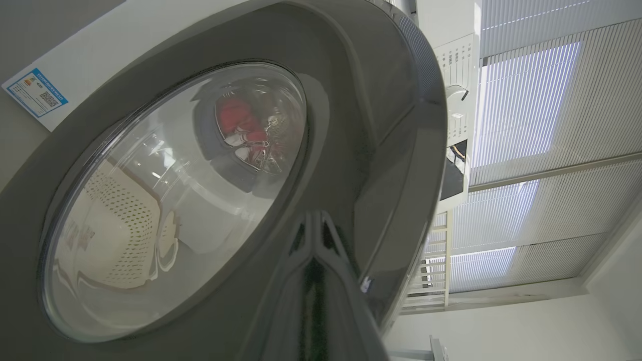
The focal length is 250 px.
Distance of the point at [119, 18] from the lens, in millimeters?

320

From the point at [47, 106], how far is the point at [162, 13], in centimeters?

33.3

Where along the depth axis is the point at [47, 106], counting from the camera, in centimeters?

42.9

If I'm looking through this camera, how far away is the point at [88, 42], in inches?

13.5

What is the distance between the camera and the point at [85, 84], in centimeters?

39.6

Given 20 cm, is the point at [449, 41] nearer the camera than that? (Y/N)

N

